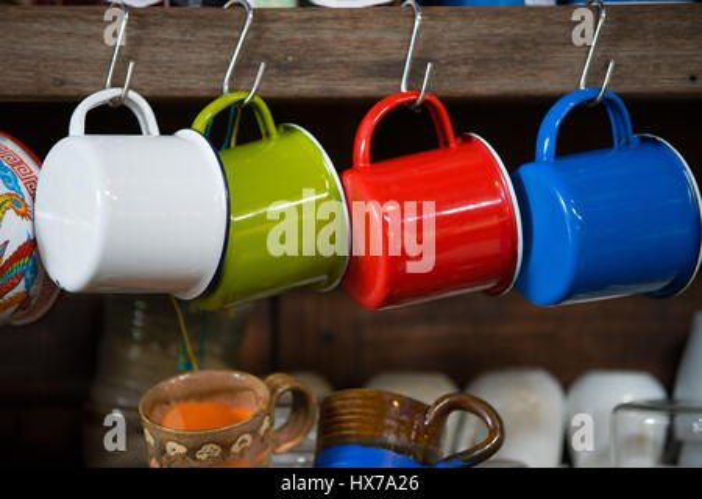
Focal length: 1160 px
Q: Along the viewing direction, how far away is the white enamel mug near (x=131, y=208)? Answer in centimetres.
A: Around 57.0 centimetres
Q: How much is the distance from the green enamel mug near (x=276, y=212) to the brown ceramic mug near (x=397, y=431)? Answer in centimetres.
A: Around 15.1 centimetres
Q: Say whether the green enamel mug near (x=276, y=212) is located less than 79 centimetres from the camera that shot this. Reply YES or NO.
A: YES
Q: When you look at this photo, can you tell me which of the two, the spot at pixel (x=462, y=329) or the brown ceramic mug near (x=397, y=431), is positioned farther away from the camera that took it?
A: The spot at pixel (x=462, y=329)
